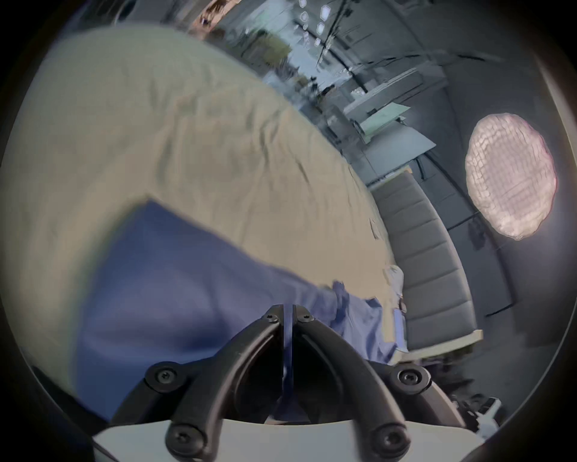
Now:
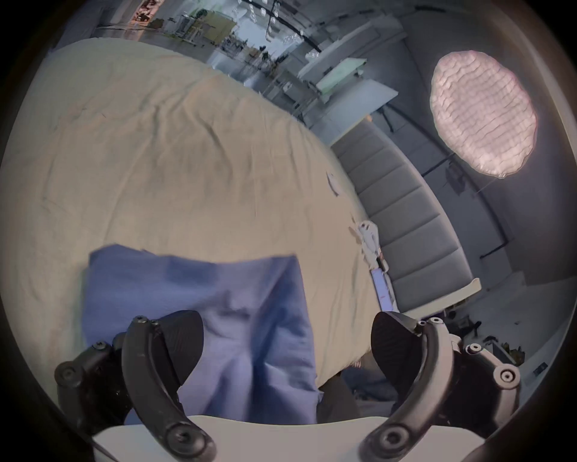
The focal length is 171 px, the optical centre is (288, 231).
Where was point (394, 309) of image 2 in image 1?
[404, 346]
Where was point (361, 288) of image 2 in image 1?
[386, 322]
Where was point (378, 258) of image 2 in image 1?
[400, 299]
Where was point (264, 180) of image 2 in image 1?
[335, 219]
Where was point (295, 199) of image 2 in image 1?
[352, 239]
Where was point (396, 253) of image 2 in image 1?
[414, 297]
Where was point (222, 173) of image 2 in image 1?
[312, 209]
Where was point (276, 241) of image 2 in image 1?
[343, 271]
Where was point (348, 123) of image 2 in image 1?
[385, 167]
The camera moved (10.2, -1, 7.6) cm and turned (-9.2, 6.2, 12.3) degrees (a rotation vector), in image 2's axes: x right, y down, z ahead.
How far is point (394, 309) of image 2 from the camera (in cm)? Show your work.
In image 1: (404, 346)
Lens distortion: too large to triangulate
Depth ≈ 53.7 cm
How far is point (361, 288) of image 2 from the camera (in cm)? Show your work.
In image 1: (386, 322)
Lens distortion: too large to triangulate
Depth ≈ 41.4 cm
